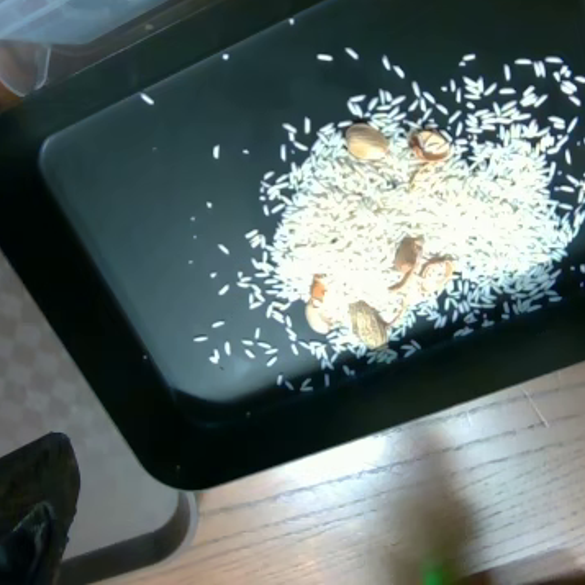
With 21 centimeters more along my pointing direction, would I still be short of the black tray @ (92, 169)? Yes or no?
No.

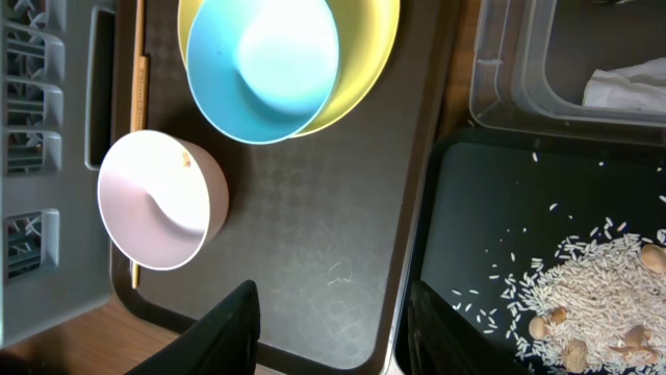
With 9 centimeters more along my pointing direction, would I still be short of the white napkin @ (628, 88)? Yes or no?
Yes.

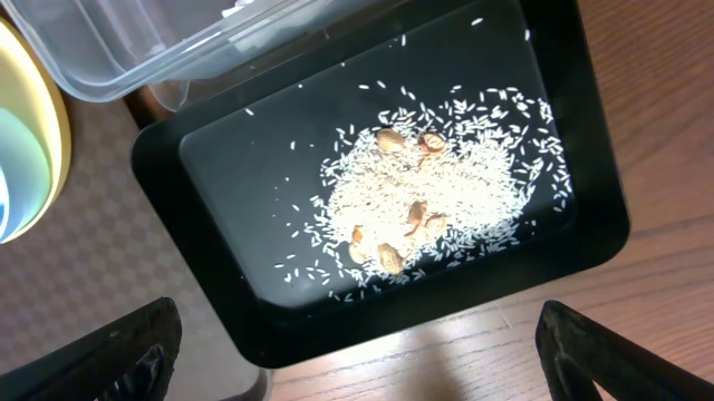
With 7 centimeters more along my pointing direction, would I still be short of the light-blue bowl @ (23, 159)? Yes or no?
Yes.

